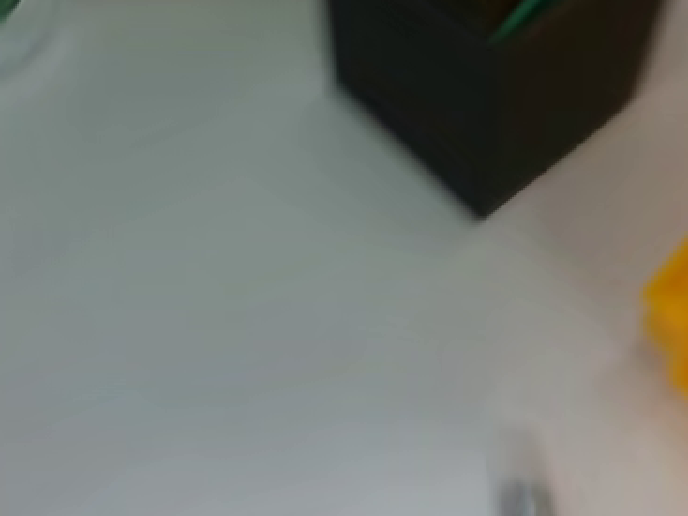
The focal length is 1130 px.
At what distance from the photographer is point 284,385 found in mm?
342

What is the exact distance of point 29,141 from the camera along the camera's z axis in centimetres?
37.8

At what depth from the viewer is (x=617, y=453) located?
0.332m

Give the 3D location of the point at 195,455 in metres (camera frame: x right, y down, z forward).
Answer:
(-0.044, 0.058, 0.336)

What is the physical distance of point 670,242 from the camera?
1.164 feet

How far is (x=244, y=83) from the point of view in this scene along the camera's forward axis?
382mm

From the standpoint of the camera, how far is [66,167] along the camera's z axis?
37.3 centimetres

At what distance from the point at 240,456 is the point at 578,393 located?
0.327 feet

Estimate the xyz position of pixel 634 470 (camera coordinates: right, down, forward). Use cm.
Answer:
(8.1, 5.9, 33.0)

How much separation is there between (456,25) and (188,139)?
125 millimetres

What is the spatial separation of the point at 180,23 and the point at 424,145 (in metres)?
0.102

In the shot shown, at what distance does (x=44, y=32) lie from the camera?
1.283ft

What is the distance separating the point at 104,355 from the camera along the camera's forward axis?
34.8cm

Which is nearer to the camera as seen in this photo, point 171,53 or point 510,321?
point 510,321

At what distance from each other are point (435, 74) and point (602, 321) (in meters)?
0.093

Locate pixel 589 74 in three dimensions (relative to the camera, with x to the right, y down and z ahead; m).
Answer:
(0.068, -0.051, 0.321)

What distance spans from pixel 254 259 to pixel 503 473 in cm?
9.8

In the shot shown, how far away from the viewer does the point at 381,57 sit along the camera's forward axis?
0.334 metres

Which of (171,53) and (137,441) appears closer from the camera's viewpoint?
(137,441)

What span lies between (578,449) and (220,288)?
0.116 m
